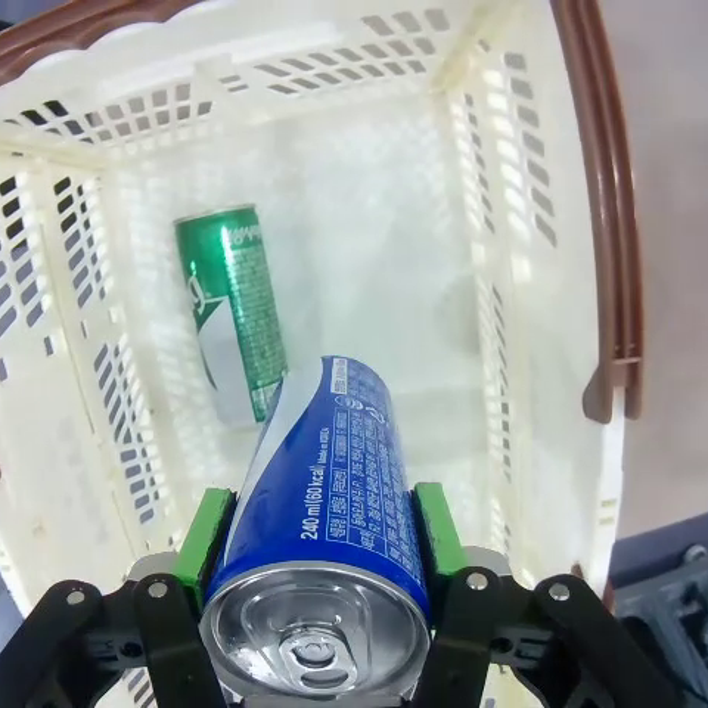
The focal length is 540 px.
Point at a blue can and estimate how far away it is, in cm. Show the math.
Position in the image: (322, 472)
Edges: (229, 527), (416, 527)
Size in the image = 416 - 229 = 187 px
Real size ≈ 4.4 cm
Distance = focal length * real size / size in the image = 540 * 4.4 / 187 = 12.7 cm
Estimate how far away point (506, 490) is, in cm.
30.6
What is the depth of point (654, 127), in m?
0.282
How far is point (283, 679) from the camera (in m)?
0.104
